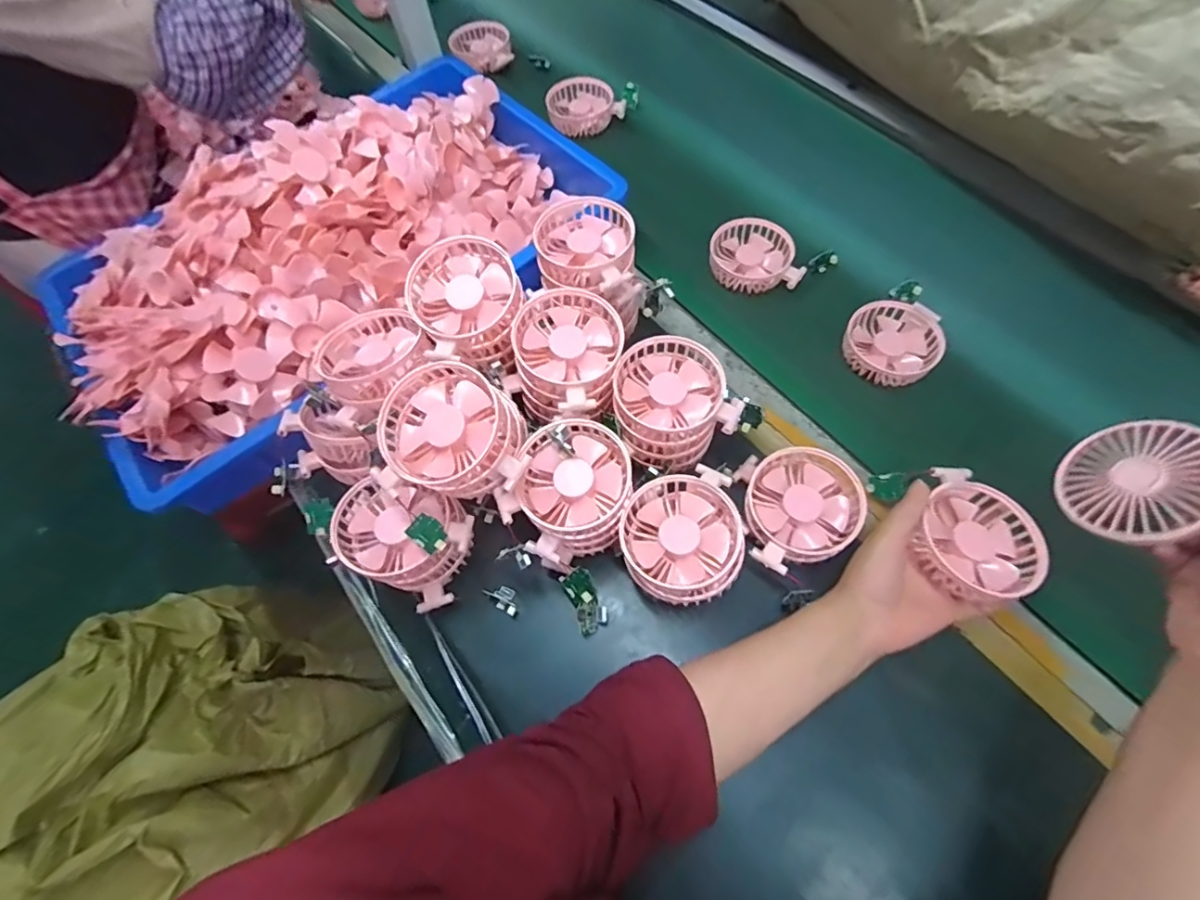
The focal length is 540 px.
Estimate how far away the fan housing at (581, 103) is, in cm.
74.6
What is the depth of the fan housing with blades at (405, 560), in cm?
45.7
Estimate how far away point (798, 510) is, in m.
0.432
